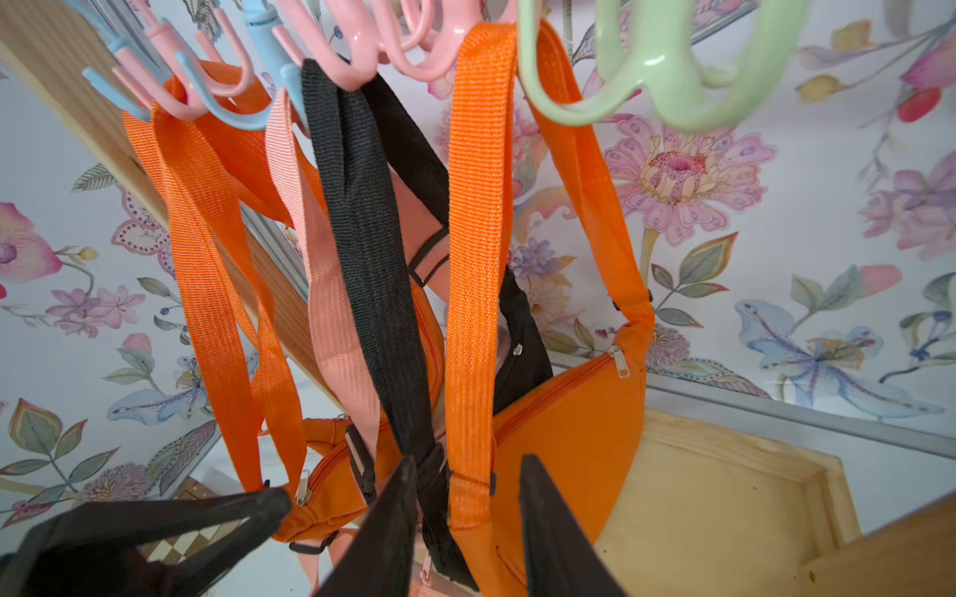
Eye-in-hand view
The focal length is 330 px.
I need the black strap @ (350, 156) lined up with the gripper without moving the gripper. Should I move it left or right, as it appears in the image? Answer in JSON. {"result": "right"}
In the picture, would the salmon-pink woven strap @ (340, 359) be moved right or left to get to the pale green plastic hook? Answer in JSON. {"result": "right"}
Imagine someone sliding the pale green plastic hook over to the orange strap @ (479, 216). Right or left, in the image? Answer in JSON. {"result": "left"}
With respect to the pale green plastic hook, does the orange strap @ (479, 216) appear down or up in the frame? Answer in JSON. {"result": "down"}
